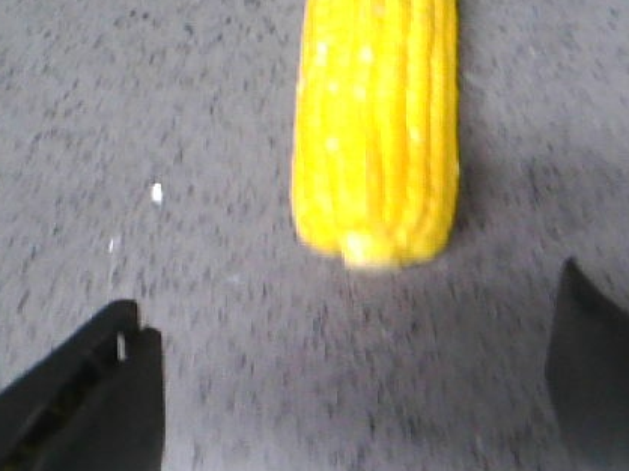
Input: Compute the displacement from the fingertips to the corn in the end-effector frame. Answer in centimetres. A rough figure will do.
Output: right by 1 cm, up by 2 cm, forward by 12 cm
